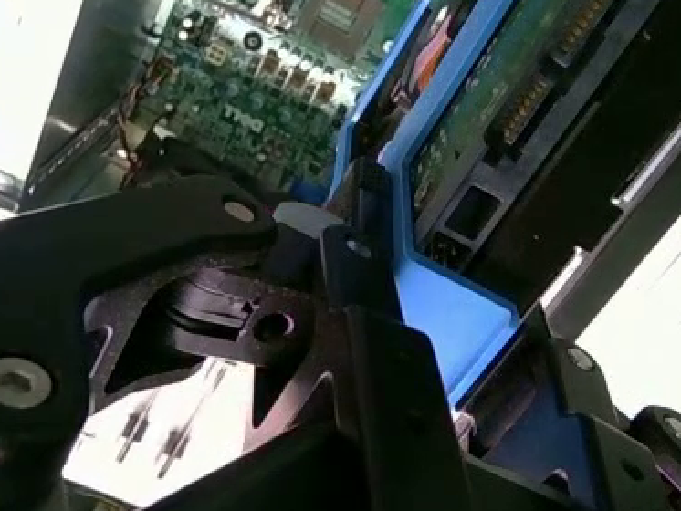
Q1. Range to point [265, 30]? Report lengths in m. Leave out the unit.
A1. 0.433

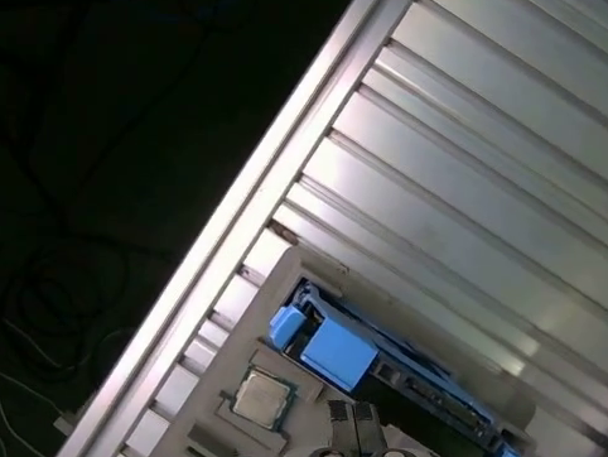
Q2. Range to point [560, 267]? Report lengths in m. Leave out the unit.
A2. 0.363

